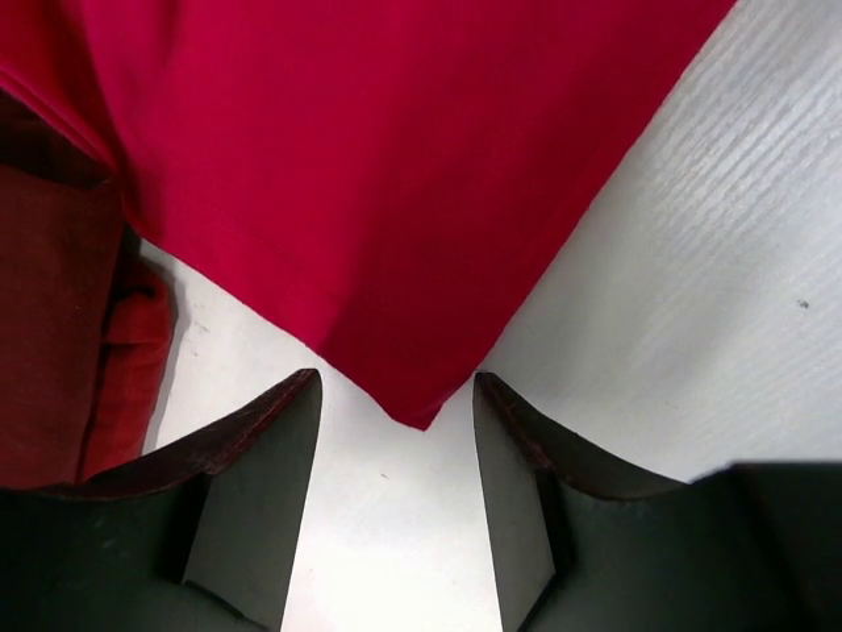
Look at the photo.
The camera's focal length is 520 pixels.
* **depth of the red cloth at (375, 167):** 5 inches
